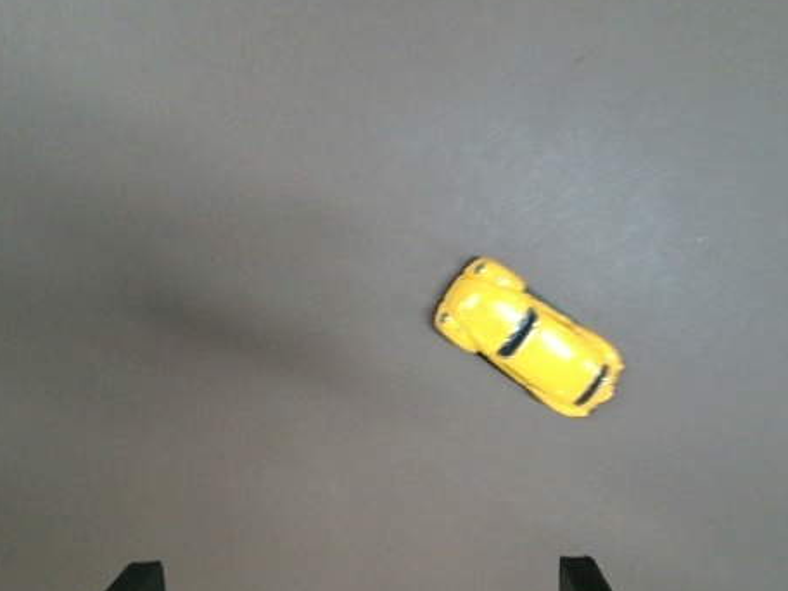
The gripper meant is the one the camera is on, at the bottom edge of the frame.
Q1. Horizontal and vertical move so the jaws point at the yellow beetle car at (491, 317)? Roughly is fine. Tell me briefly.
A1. Just 2 in right and 2 in up.

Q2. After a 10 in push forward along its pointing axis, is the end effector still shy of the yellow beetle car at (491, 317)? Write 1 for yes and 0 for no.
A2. 0

